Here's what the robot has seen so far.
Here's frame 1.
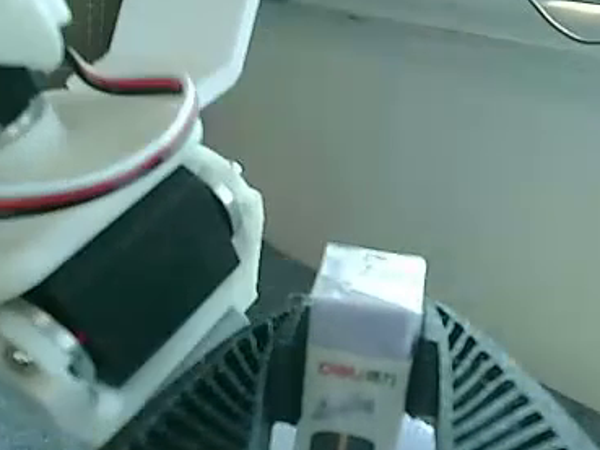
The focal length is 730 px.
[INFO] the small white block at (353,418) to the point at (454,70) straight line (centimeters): 43.7
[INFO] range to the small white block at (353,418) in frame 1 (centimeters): 11.9
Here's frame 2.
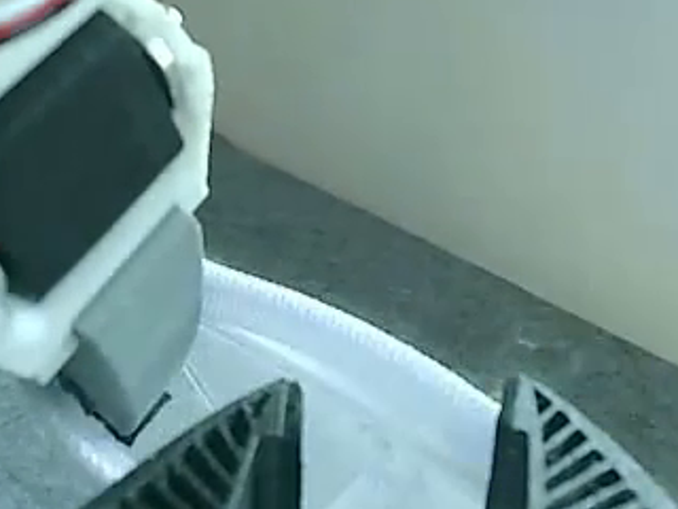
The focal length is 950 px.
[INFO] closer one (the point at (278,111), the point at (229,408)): point at (229,408)
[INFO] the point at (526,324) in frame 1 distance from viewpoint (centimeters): 52.1
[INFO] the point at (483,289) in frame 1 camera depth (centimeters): 54.4
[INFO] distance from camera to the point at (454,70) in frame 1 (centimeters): 52.0
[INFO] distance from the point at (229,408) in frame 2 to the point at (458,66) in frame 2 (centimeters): 45.0
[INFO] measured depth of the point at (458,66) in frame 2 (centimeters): 54.5
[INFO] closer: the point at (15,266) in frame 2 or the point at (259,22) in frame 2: point at (15,266) in frame 2
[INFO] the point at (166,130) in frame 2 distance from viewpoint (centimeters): 12.9
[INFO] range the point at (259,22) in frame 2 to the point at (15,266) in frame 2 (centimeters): 55.7
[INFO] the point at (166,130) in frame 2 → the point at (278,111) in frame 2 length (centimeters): 54.6
